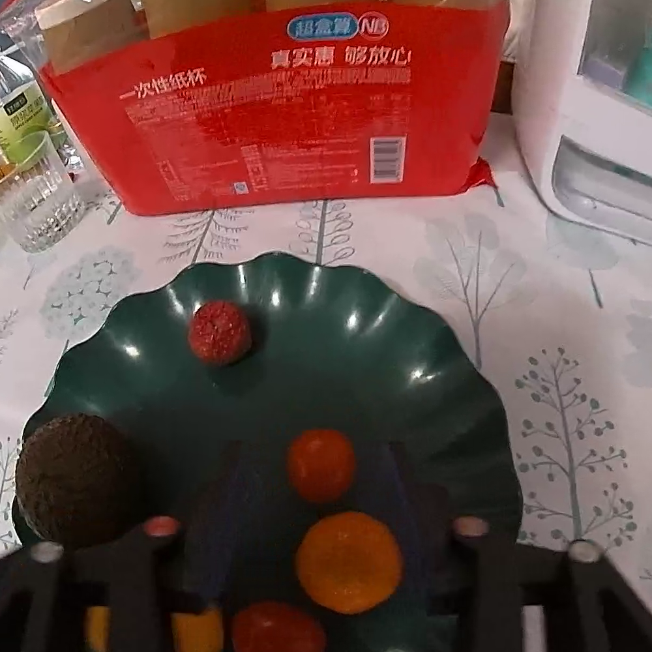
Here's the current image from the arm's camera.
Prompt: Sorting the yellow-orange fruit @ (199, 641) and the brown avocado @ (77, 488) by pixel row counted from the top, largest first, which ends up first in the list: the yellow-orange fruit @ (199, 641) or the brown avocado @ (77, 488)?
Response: the yellow-orange fruit

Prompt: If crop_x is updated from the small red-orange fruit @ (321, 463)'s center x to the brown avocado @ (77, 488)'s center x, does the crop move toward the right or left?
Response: left

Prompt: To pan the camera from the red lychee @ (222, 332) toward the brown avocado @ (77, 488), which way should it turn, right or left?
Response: left

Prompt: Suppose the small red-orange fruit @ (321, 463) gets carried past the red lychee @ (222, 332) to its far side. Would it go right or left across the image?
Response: left

